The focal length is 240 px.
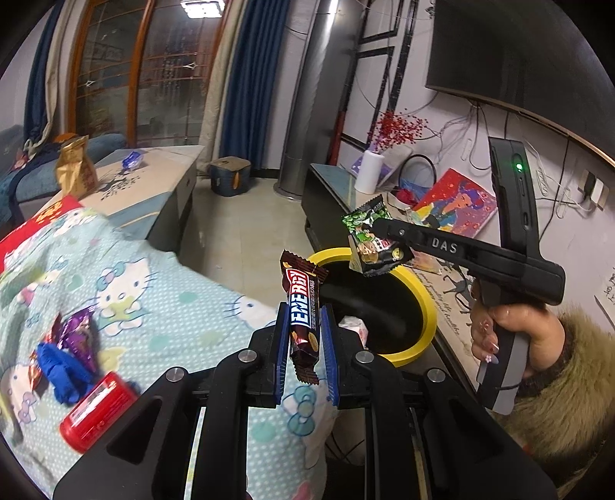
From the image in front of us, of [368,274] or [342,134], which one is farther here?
[342,134]

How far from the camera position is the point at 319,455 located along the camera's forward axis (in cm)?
15.1

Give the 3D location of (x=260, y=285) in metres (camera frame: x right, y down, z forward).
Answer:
(-0.213, 0.152, 1.078)

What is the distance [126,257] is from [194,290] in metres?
0.120

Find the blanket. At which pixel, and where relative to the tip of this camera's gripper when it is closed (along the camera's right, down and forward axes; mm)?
[173, 308], offset (-148, 27, 99)

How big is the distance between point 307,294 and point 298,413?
125 mm

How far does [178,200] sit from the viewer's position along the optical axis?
97.6cm

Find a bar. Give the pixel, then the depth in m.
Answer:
(304,319), 0.112 m

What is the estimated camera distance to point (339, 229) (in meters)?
0.956

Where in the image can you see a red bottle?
(98,412)

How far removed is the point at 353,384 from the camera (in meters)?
0.069

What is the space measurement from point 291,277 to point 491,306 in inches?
6.33

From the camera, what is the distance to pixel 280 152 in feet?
6.739

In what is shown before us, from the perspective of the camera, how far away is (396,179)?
113.3cm

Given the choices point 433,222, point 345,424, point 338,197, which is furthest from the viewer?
point 338,197

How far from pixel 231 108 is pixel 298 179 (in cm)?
83.4

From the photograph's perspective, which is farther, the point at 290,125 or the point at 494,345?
the point at 290,125

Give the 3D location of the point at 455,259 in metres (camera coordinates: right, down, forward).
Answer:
(0.100, 0.004, 0.135)

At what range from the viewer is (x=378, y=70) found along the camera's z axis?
1.196 meters

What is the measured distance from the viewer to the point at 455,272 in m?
0.667
